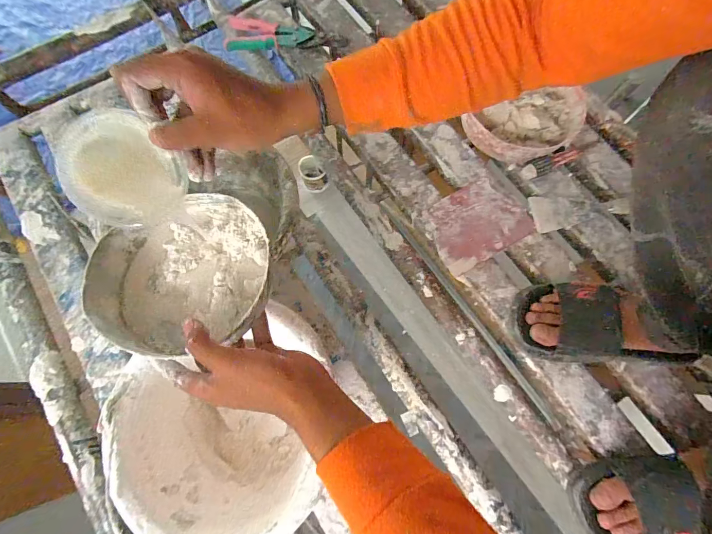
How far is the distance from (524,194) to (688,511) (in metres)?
0.492

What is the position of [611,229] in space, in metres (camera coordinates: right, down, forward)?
(0.434, -0.063, 0.606)

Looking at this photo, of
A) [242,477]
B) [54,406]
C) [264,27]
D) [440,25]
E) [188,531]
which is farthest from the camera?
[264,27]

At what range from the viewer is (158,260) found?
0.391 metres

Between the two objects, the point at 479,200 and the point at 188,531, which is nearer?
the point at 188,531

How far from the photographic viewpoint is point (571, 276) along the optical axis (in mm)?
586

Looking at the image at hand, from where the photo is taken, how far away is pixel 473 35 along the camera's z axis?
30.1 cm

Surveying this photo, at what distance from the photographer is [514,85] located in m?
0.331

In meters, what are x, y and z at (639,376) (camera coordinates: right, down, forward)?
(0.427, 0.165, 0.538)

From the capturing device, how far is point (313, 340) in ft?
1.316

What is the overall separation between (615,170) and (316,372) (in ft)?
2.159

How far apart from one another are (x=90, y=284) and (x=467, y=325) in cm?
49.2

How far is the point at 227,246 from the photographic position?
0.368 meters

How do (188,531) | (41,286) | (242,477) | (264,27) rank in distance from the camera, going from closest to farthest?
(188,531) < (242,477) < (41,286) < (264,27)

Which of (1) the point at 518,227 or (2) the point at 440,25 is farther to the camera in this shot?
(1) the point at 518,227

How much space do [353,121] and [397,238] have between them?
30.0 cm

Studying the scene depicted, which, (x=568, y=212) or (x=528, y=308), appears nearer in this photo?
(x=528, y=308)

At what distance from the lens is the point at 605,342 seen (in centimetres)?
50.7

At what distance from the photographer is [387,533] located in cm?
22.3

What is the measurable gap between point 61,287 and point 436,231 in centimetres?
63.2

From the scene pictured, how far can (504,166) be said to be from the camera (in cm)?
66.6

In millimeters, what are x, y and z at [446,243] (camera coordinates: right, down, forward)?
(151, -40, 595)

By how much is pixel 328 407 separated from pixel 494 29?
0.338 metres
